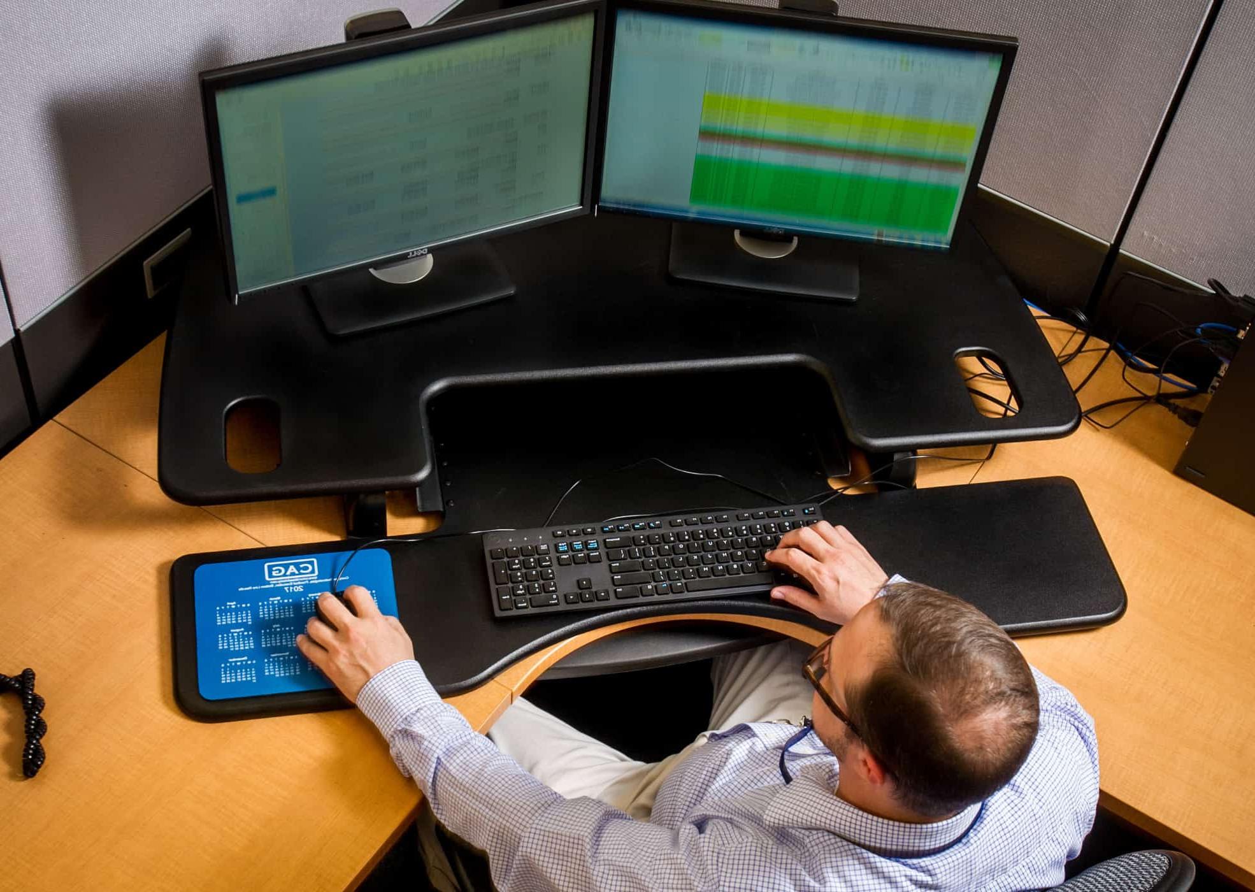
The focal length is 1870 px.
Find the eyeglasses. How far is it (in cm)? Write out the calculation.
Location: (816, 679)
Edges: (811, 652), (882, 761)
Apparent size = √((882 − 811)² + (761 − 652)²) = 130 px
Actual size ≈ 14.4 cm
Depth = focal length × actual size / apparent size = 1870 × 14.4 / 130 = 207.1 cm
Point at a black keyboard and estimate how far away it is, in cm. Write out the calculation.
Location: (639, 560)
Edges: (488, 577), (820, 517)
Apparent size = √((820 − 488)² + (577 − 517)²) = 337 px
Actual size ≈ 41.4 cm
Depth = focal length × actual size / apparent size = 1870 × 41.4 / 337 = 229.7 cm
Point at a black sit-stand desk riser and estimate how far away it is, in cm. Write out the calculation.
Location: (585, 346)
Edges: (165, 390), (1037, 334)
Apparent size = √((1037 − 165)² + (390 − 334)²) = 874 px
Actual size ≈ 113.2 cm
Depth = focal length × actual size / apparent size = 1870 × 113.2 / 874 = 242.2 cm
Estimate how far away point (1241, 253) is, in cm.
252.2
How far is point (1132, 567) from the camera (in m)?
2.405
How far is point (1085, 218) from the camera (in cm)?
264.2
